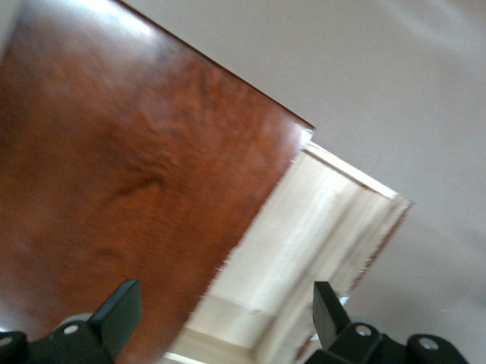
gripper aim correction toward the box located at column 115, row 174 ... Left 109 mm / up 62 mm.
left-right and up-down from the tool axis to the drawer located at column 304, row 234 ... Right 92 mm / down 27 mm.
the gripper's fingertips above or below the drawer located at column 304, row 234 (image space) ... Below.
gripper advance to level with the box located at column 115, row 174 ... 110 mm.
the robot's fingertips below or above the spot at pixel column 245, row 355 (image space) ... Above.
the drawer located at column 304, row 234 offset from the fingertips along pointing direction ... 240 mm.
